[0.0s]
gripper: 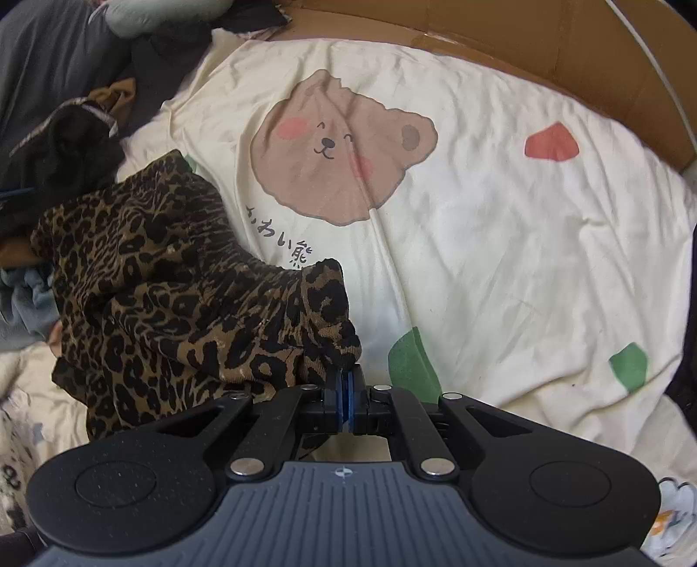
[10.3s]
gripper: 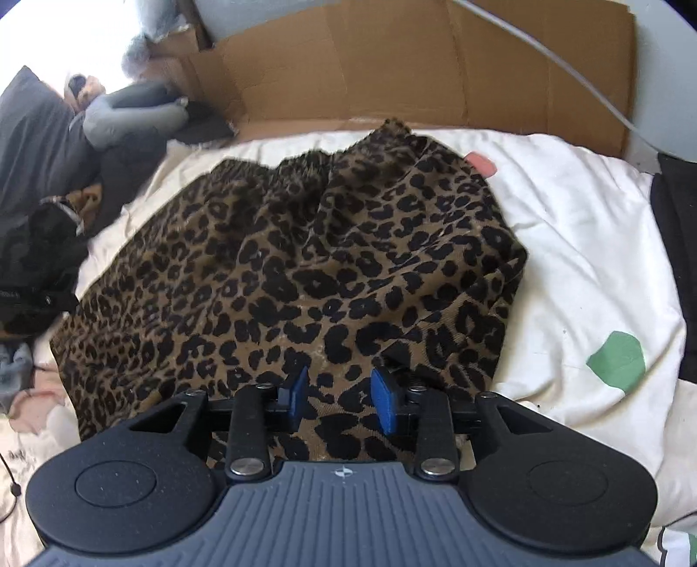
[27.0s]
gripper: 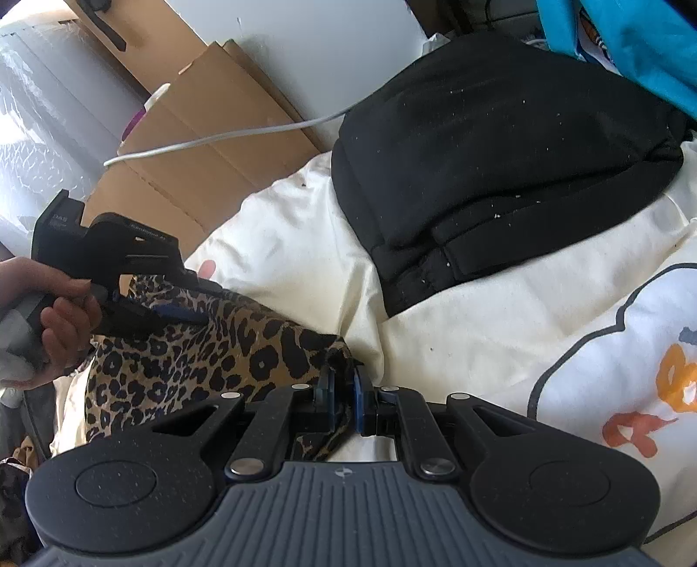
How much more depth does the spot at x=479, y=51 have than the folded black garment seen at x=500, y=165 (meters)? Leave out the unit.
0.089
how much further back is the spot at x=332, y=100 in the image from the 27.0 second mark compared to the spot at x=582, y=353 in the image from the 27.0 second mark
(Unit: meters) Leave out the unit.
0.261
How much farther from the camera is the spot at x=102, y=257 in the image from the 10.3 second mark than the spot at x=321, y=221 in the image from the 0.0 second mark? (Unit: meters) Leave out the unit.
0.106
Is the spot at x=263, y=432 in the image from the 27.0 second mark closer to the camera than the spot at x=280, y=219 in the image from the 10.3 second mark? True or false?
true
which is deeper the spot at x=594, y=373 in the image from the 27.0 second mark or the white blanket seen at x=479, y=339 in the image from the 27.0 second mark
white blanket seen at x=479, y=339 in the image from the 27.0 second mark
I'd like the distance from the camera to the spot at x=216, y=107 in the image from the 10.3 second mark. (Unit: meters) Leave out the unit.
0.665
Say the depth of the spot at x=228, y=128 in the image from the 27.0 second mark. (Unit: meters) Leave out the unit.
0.364
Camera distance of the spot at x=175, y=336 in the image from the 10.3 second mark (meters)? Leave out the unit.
0.260
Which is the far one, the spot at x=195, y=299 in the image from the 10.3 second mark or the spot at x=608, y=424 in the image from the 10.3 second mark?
spot at x=195, y=299 in the image from the 10.3 second mark
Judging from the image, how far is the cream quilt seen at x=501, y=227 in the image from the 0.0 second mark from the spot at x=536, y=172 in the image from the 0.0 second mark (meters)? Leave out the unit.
0.083
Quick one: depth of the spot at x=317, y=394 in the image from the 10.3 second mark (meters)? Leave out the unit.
0.195
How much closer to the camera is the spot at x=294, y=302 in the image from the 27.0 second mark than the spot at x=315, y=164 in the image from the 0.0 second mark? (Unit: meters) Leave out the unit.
0.081
